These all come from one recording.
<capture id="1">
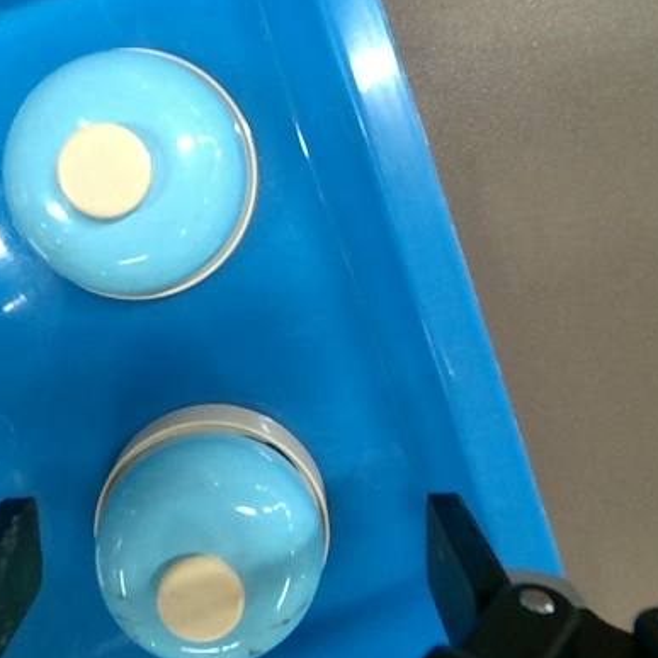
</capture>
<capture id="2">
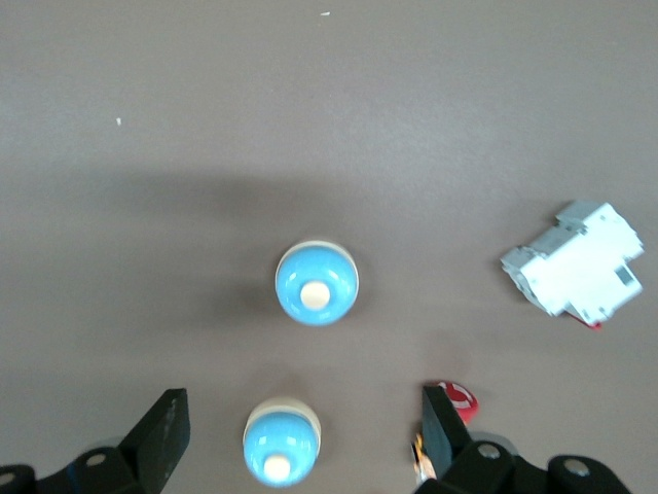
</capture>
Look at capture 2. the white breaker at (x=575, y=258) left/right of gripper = right
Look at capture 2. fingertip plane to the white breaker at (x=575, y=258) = 106 mm
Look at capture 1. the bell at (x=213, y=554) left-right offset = left: 4 mm
